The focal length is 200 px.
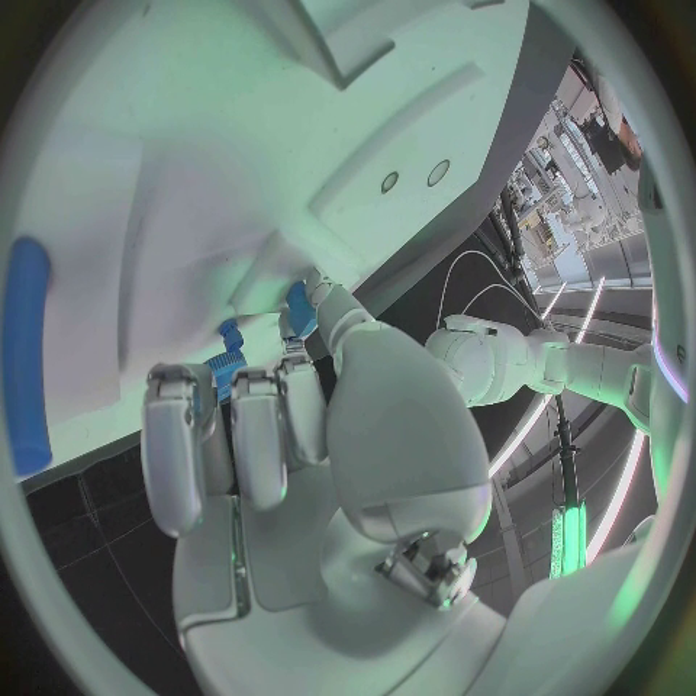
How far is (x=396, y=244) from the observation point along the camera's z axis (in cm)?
19.5

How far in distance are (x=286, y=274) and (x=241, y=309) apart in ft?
0.108

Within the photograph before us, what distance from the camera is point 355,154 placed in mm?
75

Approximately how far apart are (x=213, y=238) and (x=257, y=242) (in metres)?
0.024

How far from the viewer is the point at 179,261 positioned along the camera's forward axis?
0.061 meters

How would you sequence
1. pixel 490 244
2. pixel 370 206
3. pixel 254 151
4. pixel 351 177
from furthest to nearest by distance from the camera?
pixel 490 244
pixel 370 206
pixel 351 177
pixel 254 151

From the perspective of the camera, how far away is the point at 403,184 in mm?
105

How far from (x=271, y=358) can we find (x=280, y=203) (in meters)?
0.214

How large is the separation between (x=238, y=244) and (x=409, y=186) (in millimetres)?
109

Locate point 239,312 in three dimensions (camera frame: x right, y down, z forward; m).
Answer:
(-0.063, -0.017, 0.112)

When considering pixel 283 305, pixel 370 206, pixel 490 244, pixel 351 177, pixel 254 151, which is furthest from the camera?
pixel 490 244

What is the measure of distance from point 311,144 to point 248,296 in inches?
2.95

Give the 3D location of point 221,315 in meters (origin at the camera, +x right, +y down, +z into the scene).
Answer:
(-0.078, -0.017, 0.113)

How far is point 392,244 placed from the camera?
0.187 metres

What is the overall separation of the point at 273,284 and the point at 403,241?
0.156 metres

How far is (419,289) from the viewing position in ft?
2.030

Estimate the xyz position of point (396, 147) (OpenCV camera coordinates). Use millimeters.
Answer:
(27, -78, 74)

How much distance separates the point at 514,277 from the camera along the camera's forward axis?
1.655 ft

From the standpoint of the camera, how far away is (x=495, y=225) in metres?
0.530

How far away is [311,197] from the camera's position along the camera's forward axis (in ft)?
0.279

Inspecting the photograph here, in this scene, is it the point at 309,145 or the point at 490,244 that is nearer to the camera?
the point at 309,145

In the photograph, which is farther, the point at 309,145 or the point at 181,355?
the point at 181,355

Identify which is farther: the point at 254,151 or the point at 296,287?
the point at 296,287
